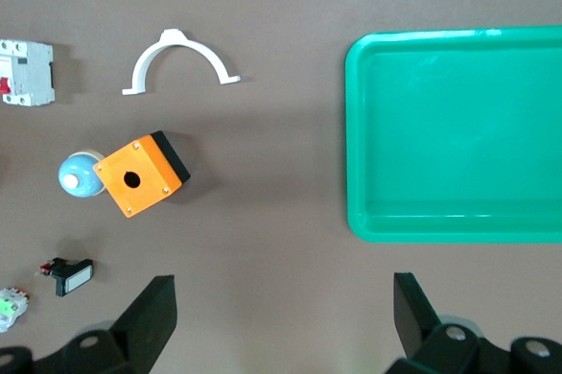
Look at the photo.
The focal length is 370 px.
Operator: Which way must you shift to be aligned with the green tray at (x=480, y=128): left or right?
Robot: right
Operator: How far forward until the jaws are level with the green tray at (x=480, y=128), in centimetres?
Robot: 30.7
